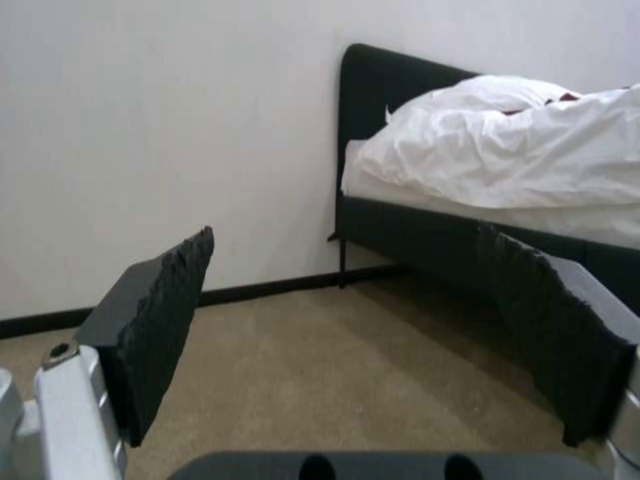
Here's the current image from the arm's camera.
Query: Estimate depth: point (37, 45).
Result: 100.6 centimeters.
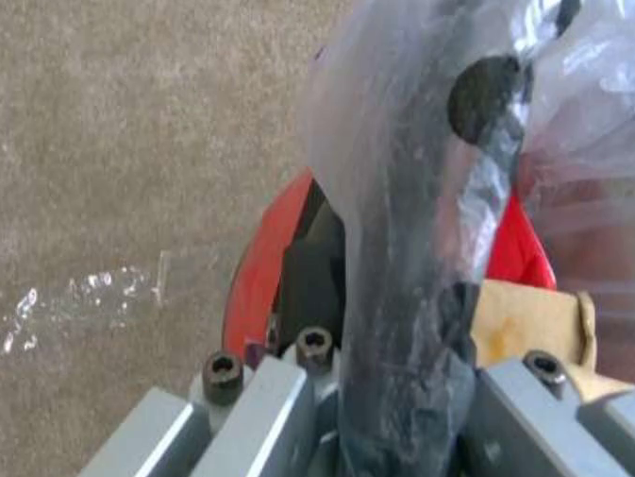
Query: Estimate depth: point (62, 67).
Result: 47.3 centimeters.
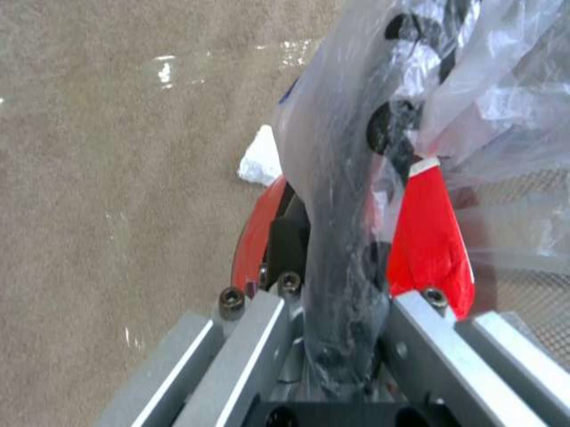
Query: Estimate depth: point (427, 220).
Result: 18.2 centimeters.
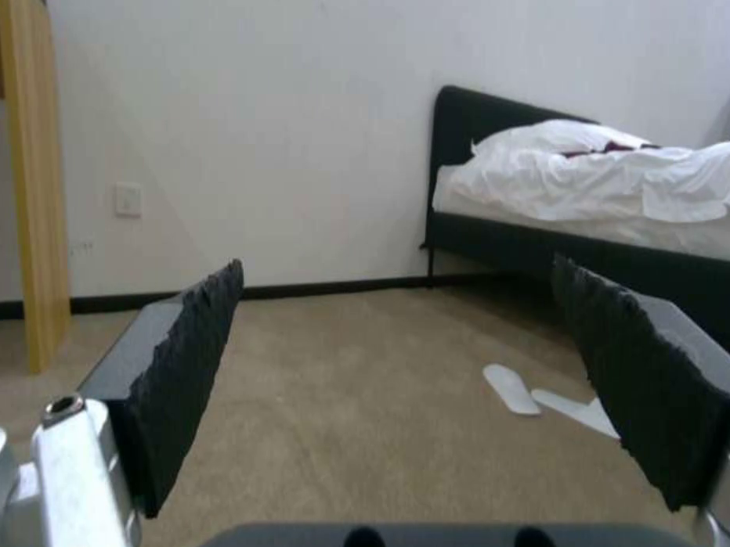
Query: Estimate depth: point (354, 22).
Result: 181.3 centimeters.
